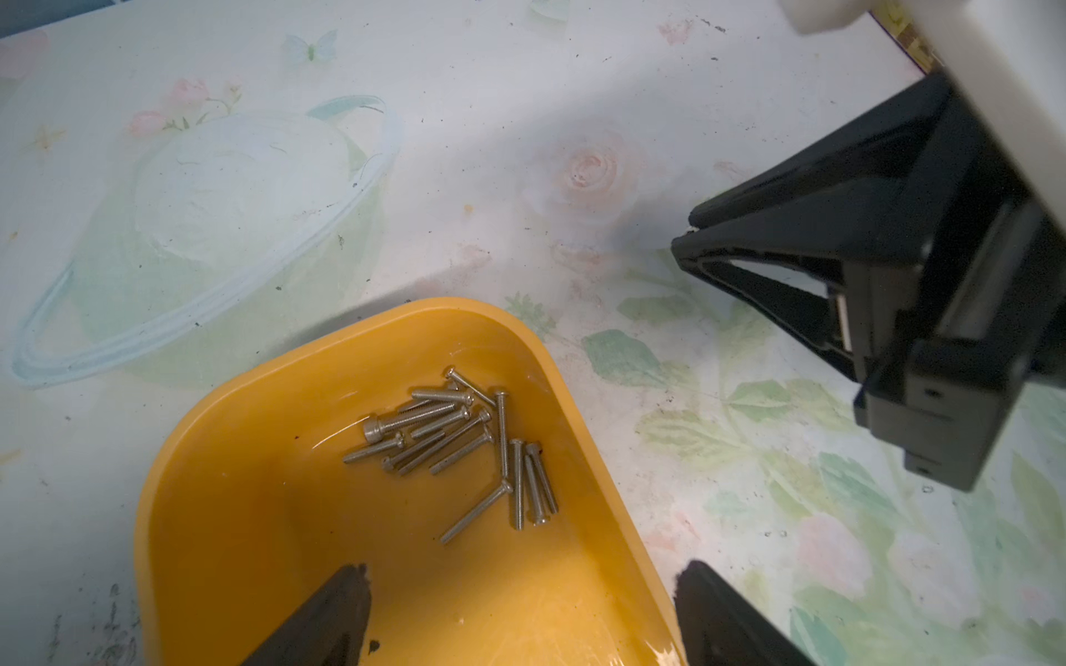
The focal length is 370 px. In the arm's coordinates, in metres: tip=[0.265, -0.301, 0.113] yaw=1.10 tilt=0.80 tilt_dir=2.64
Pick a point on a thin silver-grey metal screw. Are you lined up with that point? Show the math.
Thin silver-grey metal screw: at (505, 489)
Going straight down, the gripper lands at: (515, 530)
Offset right in the picture ≈ -0.005 m
Offset up in the picture ≈ 0.019 m
Picture right, in the arm's axes = (cos(yaw), sin(yaw)) = (cos(1.10), sin(1.10)) = (0.454, 0.891)
Picture up, in the arm's axes = (-sin(yaw), cos(yaw)) = (-0.891, 0.454)
Move = offset right × picture right + offset up × picture up = -0.005 × (0.454, 0.891) + 0.019 × (-0.891, 0.454) = (-0.019, 0.004) m
New position = tip + move = (0.265, -0.301) + (-0.019, 0.004) = (0.246, -0.297) m
Length of the move = √((-0.019)² + 0.004²) = 0.019 m
Lined up (within 0.02 m)? 0.019 < 0.02, so yes
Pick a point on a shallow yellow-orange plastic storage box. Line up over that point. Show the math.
Shallow yellow-orange plastic storage box: at (257, 511)
Going straight down, the gripper lands at: (515, 530)
Offset right in the picture ≈ -0.125 m
Offset up in the picture ≈ 0.009 m
Picture right, in the arm's axes = (cos(yaw), sin(yaw)) = (cos(1.10), sin(1.10)) = (0.454, 0.891)
Picture up, in the arm's axes = (-sin(yaw), cos(yaw)) = (-0.891, 0.454)
Move = offset right × picture right + offset up × picture up = -0.125 × (0.454, 0.891) + 0.009 × (-0.891, 0.454) = (-0.065, -0.107) m
New position = tip + move = (0.265, -0.301) + (-0.065, -0.107) = (0.200, -0.408) m
Length of the move = √((-0.065)² + (-0.107)²) = 0.125 m
Lined up to begin with (within 0.02 m)? 0.125 ≥ 0.02, so no
